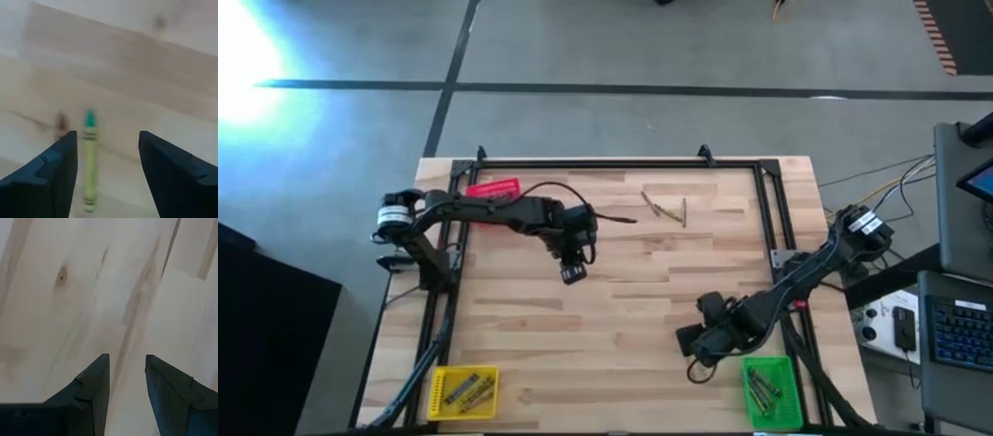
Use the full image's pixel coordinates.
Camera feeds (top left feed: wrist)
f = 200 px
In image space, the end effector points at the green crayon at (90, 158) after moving down.
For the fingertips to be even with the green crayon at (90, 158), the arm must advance 2 inches.
